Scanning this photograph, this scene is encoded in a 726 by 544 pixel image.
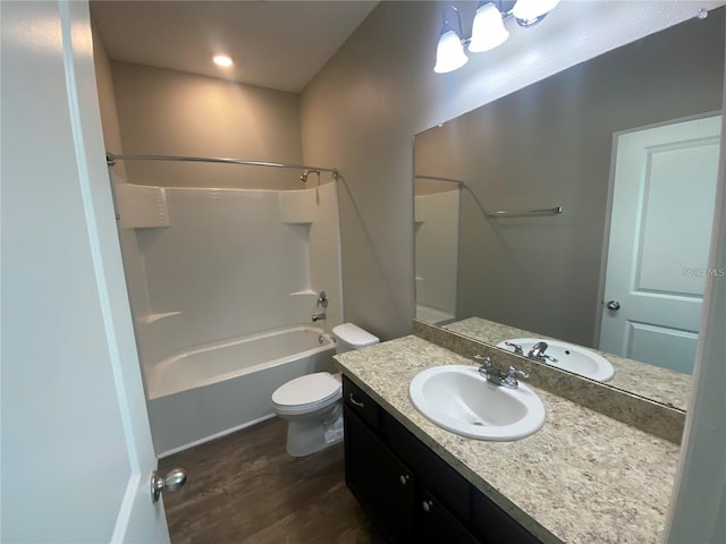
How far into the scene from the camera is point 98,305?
499mm

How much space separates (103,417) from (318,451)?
5.81 ft

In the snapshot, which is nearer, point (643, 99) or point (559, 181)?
point (643, 99)

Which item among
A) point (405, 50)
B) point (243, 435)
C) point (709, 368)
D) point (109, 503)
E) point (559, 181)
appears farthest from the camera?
point (243, 435)

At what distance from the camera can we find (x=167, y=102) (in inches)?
98.3

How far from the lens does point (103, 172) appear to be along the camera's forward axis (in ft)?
2.03

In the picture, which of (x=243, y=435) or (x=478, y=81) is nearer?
(x=478, y=81)

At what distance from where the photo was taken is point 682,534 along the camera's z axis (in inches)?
13.6

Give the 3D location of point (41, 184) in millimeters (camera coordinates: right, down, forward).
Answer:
(-402, -110, 369)

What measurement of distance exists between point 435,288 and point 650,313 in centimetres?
89

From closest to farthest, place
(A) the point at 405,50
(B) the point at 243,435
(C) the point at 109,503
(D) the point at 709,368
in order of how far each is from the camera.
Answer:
(D) the point at 709,368
(C) the point at 109,503
(A) the point at 405,50
(B) the point at 243,435

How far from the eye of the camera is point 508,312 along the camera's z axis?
51.1 inches

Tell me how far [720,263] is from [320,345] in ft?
9.29

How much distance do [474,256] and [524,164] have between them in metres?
0.46

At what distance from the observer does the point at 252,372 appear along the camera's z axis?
2.23m

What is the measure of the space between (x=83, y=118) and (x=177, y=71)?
8.73ft

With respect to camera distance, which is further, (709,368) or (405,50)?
(405,50)

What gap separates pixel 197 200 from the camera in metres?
2.65

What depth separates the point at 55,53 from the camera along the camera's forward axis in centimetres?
44

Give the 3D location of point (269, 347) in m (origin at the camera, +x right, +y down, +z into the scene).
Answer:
(-0.95, 0.77, 2.99)

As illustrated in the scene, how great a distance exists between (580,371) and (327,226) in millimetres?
2129

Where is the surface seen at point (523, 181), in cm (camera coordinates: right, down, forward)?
(66, -37, 120)

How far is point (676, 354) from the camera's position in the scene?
0.86 meters
